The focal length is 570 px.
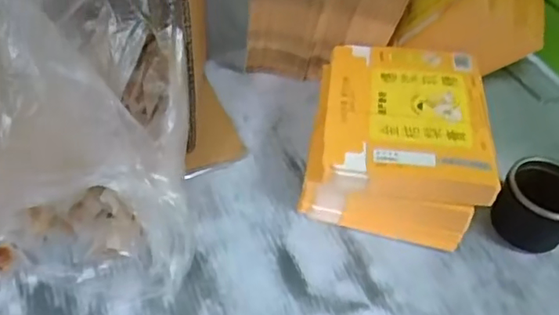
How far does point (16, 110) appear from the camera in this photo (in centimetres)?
32.2

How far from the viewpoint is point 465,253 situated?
48.6 centimetres

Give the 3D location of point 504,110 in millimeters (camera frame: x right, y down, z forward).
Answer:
(248, -52, 632)

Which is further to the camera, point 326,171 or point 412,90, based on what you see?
point 412,90

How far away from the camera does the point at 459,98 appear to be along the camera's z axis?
0.509 metres

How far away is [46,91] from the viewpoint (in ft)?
1.112

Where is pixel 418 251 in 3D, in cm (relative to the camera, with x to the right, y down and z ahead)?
(11.8, 8.0, 48.4)

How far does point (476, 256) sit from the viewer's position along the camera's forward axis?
0.485 metres

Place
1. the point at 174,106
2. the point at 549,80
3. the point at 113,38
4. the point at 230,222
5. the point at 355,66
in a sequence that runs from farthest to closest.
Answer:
the point at 549,80 → the point at 355,66 → the point at 230,222 → the point at 174,106 → the point at 113,38

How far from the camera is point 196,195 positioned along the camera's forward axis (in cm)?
50.5

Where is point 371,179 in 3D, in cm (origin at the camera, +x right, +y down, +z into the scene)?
(7.3, 1.7, 45.5)

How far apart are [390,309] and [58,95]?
28.7 centimetres

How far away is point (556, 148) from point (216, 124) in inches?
13.49

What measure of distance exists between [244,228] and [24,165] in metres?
0.205

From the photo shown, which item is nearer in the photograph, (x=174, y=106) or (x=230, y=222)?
(x=174, y=106)

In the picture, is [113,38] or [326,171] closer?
[113,38]

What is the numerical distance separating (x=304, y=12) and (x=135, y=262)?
285 mm

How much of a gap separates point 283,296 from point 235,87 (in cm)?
25.1

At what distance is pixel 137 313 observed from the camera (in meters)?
0.426

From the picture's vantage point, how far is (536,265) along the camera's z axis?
48.6cm

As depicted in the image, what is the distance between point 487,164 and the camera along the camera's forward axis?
0.452 meters

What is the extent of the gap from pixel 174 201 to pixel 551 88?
1.603 feet

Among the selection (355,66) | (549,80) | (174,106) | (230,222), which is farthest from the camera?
(549,80)
